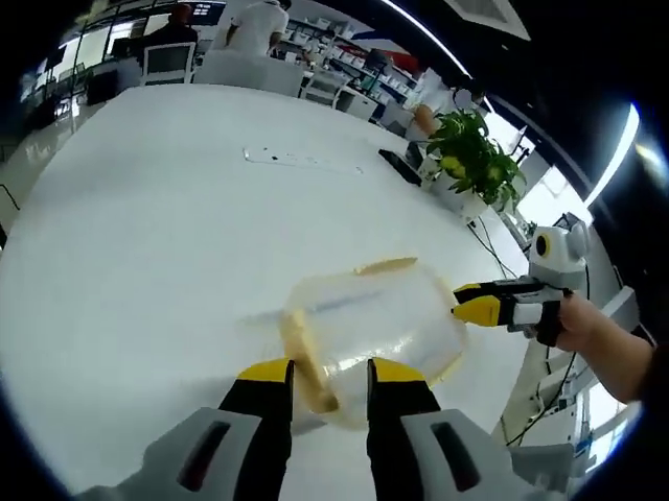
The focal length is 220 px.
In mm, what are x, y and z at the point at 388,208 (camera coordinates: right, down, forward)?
(114, -100, 425)

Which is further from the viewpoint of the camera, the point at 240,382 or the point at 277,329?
the point at 277,329

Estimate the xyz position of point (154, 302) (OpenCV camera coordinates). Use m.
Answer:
(-0.153, 0.038, 0.143)

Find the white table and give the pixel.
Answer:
[136, 230]

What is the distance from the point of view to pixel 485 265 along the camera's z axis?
1.758 ft

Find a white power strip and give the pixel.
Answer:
(302, 160)

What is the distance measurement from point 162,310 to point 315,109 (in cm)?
84.6

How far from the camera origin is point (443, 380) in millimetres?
229

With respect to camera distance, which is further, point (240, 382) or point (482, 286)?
point (482, 286)

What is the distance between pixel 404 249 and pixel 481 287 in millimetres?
162

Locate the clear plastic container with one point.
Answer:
(371, 318)

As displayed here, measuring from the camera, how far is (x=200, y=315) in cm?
16.0

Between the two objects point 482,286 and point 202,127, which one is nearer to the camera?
point 482,286

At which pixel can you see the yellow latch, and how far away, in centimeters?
(309, 364), 11.2 centimeters

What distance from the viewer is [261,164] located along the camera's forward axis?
1.078 feet

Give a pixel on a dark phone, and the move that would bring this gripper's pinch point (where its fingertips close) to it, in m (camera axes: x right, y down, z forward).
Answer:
(399, 167), offset (0.218, -0.335, 0.506)

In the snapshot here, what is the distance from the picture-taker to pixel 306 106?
69.3 cm

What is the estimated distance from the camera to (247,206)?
259mm

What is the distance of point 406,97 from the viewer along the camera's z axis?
4.10 metres

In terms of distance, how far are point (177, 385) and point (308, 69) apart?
11.143 feet

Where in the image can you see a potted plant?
(470, 157)

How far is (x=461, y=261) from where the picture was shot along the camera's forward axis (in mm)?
452

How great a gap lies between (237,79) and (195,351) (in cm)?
98.0
